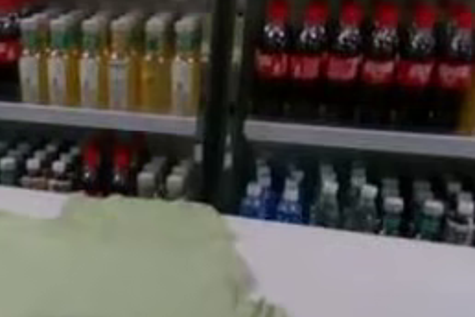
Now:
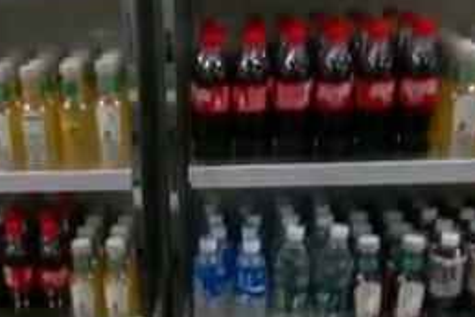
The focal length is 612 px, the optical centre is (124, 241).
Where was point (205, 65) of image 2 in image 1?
[269, 34]
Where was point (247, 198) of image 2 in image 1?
[294, 156]
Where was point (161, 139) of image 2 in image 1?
[225, 96]
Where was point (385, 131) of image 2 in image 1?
[420, 107]
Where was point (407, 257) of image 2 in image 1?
[426, 219]
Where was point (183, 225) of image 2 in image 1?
[234, 172]
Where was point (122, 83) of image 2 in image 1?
[197, 43]
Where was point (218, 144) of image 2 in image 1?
[272, 104]
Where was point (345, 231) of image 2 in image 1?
[374, 191]
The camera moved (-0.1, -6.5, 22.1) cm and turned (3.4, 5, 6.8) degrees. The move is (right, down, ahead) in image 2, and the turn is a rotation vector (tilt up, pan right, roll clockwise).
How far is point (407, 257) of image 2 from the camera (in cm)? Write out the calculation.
Match in image 1: (426, 219)
Lens distortion: small
Corrected for the turn = (426, 219) rotated by (-3.4, -5, -6.8) degrees = (359, 224)
Parallax in x = 359 − 407 = -48 px
Pixels from centre = 359 − 124 = 235 px
Depth = (focal length × move right − pixels from centre × move ahead) / parallax = (612 × (-0.1) − 235 × 22.1) / (-48) = (-61.2 − 5193.5) / (-48) = -5254.7 / (-48) = 109.5 cm
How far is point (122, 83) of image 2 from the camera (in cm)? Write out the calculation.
Match in image 1: (197, 43)
Lens distortion: small
Corrected for the turn = (197, 43) rotated by (-3.4, -5, -6.8) degrees = (121, 79)
Parallax in y = 79 − 83 = -4 px, too small to triangulate
Depth by eye ≈ 111.7 cm
